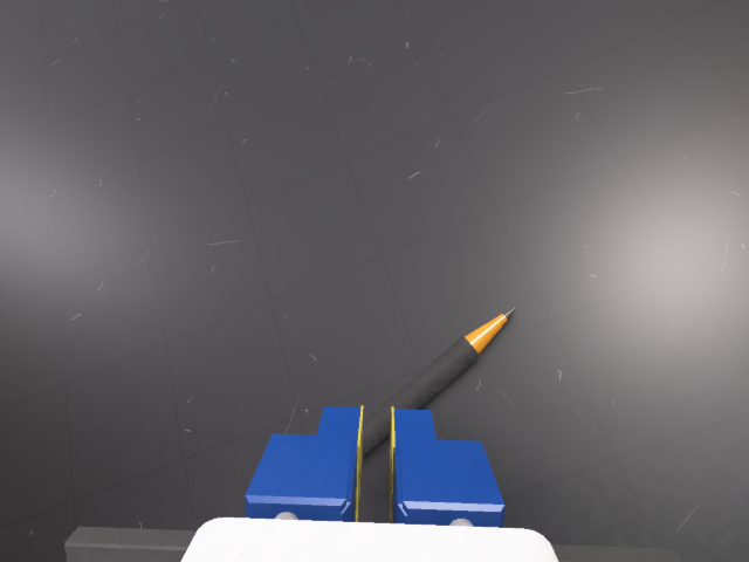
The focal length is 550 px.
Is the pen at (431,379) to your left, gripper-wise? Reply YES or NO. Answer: NO
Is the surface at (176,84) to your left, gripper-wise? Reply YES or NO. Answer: YES
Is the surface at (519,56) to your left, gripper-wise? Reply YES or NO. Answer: NO
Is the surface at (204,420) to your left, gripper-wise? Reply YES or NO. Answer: YES
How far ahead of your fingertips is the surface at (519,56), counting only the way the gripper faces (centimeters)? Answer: Roughly 10.8 cm ahead of the tips.
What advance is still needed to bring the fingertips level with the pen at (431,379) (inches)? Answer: Approx. 1.3 in.
